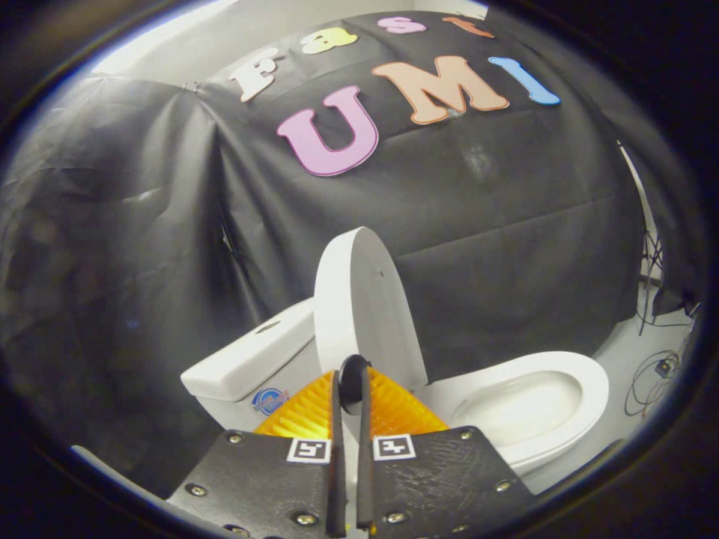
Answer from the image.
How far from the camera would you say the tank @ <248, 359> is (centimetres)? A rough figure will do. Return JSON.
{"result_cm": 22}
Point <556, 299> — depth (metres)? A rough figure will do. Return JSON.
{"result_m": 0.57}
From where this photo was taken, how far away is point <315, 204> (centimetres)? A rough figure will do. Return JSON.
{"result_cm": 74}
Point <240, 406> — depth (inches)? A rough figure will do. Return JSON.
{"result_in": 7}
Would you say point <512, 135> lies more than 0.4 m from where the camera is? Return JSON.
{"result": true}
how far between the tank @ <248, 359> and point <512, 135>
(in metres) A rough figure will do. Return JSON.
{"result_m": 0.85}
